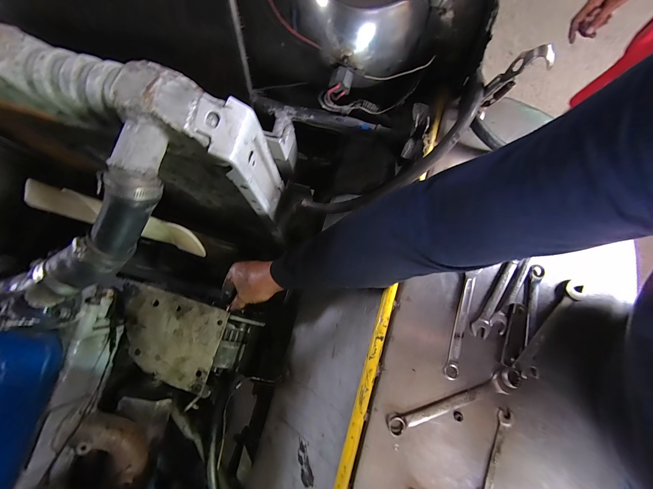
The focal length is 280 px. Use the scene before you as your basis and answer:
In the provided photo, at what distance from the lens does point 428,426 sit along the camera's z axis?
351mm

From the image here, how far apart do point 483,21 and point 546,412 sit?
500mm

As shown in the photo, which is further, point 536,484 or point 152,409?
point 152,409

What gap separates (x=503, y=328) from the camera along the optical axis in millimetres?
365

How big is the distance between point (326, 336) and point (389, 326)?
0.131 m

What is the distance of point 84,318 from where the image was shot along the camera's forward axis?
1.370 feet

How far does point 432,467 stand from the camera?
1.120ft

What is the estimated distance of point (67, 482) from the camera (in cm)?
44.7

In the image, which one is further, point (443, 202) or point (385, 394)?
point (385, 394)

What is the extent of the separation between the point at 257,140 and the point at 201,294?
34.2 cm

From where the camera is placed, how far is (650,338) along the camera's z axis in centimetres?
23.4

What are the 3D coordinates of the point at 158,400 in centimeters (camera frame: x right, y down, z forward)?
(-30.4, 28.3, 50.9)

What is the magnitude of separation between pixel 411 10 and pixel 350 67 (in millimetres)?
96

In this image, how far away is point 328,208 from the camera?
46.0 cm

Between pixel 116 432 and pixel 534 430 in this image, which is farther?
pixel 116 432

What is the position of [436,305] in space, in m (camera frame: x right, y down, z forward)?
(0.148, 0.082, 0.377)

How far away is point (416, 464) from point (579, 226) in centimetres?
32.6

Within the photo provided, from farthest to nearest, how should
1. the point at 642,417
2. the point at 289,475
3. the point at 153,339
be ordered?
1. the point at 153,339
2. the point at 289,475
3. the point at 642,417

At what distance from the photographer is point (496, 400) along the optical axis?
351 mm

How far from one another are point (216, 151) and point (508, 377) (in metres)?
0.442

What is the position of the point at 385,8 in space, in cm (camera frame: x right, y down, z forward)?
(7.1, -28.7, 34.1)

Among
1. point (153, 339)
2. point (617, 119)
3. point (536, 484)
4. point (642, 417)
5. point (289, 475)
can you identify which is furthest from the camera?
point (153, 339)

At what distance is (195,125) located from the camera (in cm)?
32.1
